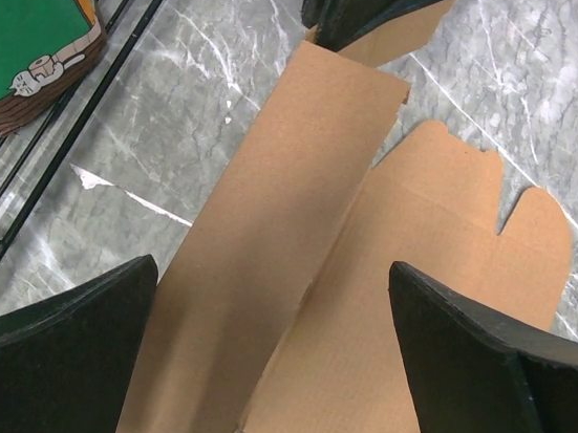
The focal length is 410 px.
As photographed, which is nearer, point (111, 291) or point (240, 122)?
point (111, 291)

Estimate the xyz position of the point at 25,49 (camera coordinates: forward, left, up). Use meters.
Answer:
(0.190, 0.123, 0.078)

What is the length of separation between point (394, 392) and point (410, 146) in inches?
5.95

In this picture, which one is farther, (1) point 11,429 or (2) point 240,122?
(2) point 240,122

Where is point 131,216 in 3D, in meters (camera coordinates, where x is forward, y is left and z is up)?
(0.242, 0.093, 0.000)

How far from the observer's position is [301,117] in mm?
161

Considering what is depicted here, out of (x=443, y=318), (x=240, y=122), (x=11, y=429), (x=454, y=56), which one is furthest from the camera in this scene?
(x=454, y=56)

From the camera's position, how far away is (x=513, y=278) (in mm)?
254

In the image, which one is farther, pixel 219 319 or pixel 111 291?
pixel 219 319

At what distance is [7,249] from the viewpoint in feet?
0.764

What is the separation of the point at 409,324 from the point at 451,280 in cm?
14.0

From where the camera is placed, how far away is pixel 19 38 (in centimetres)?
18.4

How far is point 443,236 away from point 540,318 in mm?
77

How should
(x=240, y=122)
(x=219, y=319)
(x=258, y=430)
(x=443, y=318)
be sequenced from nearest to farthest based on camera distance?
(x=443, y=318) < (x=219, y=319) < (x=258, y=430) < (x=240, y=122)

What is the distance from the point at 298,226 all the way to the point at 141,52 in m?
0.183

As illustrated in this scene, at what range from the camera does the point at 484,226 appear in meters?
0.259

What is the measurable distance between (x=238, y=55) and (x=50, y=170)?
0.134 m

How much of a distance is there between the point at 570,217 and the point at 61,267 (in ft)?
1.040

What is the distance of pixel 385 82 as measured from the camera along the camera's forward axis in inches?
6.41

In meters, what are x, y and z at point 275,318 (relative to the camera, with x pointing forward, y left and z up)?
(0.144, 0.005, -0.036)

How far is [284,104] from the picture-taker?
0.536ft

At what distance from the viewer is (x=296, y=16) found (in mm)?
275

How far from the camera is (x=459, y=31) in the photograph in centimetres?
28.3
